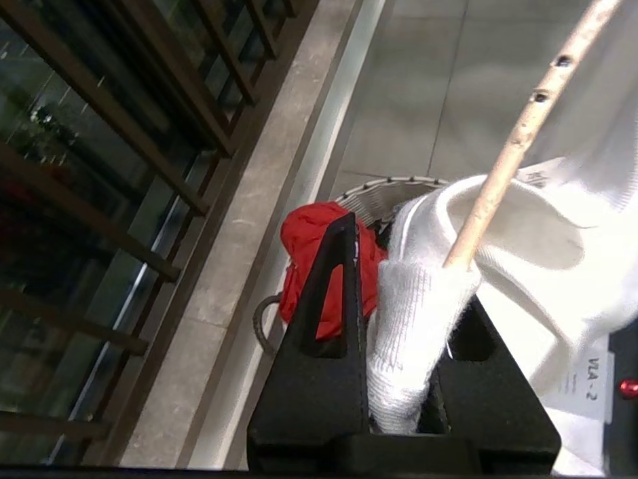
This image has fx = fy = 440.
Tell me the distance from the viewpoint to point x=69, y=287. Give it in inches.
Roughly 25.7 inches.

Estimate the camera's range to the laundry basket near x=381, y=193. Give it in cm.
76.8 centimetres, roughly.

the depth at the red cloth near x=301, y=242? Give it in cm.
I'd estimate 69.4 centimetres.

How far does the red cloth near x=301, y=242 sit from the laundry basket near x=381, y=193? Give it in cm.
Close to 17.8 centimetres.

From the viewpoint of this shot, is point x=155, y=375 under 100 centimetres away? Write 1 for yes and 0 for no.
1

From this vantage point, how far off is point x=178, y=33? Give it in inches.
Roughly 28.7 inches from the viewpoint.

